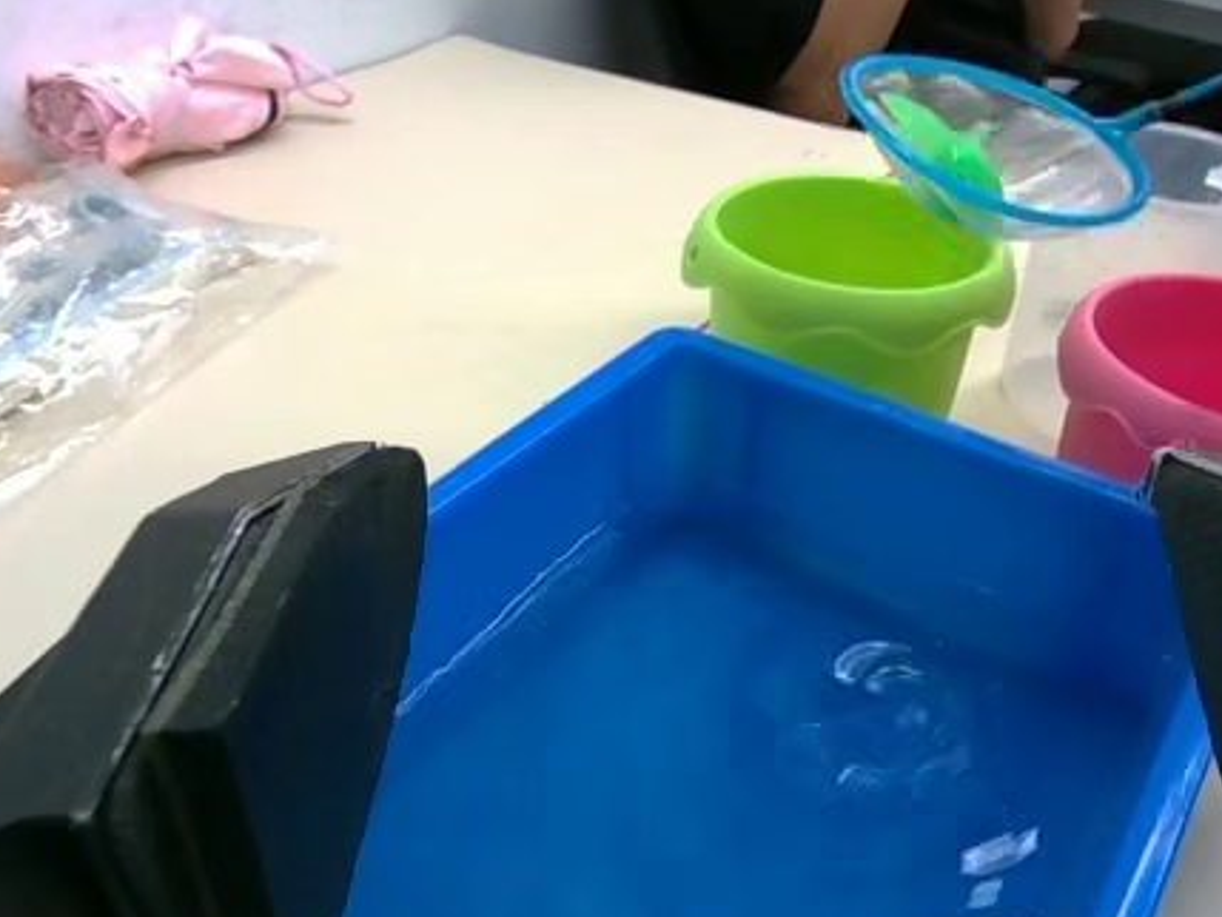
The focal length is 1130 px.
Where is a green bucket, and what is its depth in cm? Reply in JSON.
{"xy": [827, 300], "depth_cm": 36.3}
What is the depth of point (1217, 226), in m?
0.42
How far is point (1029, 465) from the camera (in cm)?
31.0
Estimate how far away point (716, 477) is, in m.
0.37
